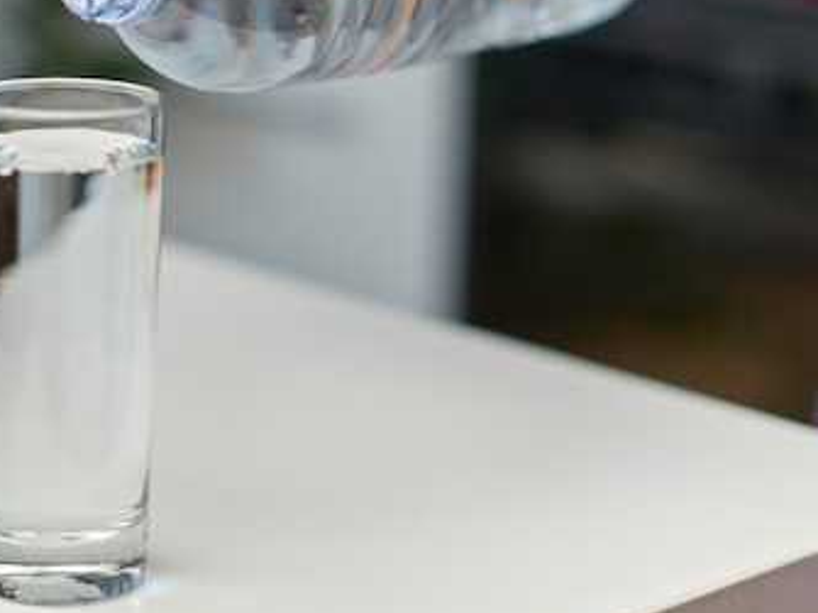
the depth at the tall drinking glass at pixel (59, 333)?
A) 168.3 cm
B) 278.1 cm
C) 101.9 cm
C)
